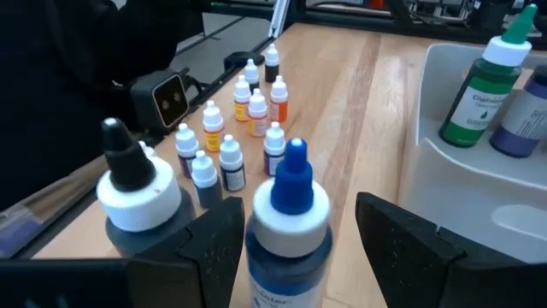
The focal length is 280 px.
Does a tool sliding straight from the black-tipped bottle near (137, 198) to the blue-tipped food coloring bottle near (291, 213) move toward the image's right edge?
yes
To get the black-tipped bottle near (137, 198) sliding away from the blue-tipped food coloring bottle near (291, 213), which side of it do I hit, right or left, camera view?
right
